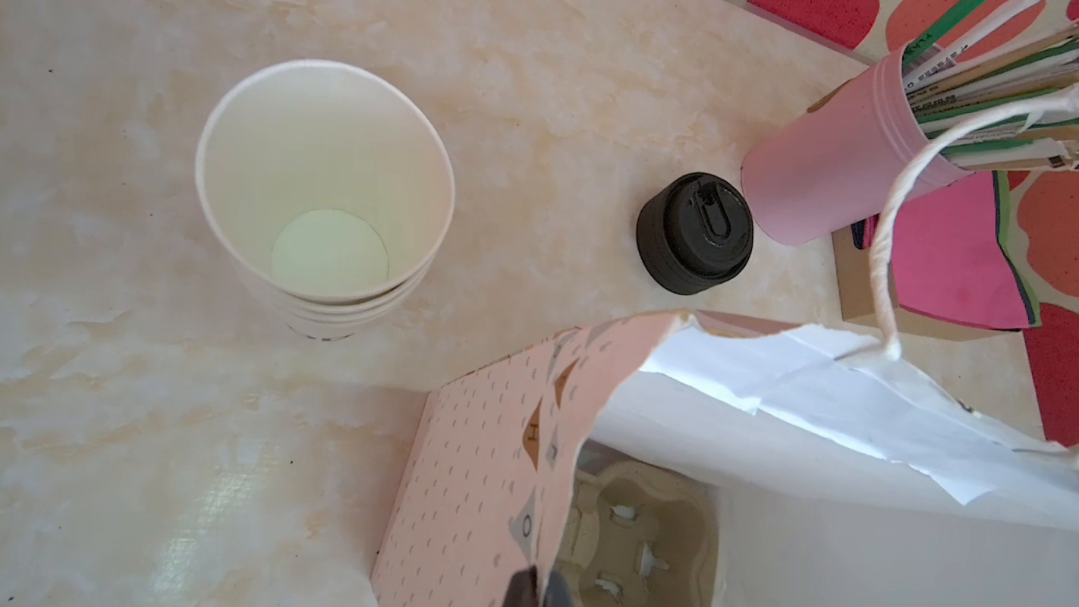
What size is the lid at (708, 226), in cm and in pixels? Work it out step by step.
True size ≈ 8.1 cm
Opposite edges: (708, 174), (708, 278)
Apparent size = 278 − 174 = 104 px
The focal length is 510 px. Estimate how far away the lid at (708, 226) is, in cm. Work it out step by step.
Depth = focal length × true size ÷ apparent size = 510 × 8.1 ÷ 104 = 39.7 cm
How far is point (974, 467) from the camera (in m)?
0.161
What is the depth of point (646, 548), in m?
0.341
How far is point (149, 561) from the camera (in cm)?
26.4
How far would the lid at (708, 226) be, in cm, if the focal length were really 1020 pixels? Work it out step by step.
Depth = focal length × true size ÷ apparent size = 1020 × 8.1 ÷ 104 = 79.4 cm
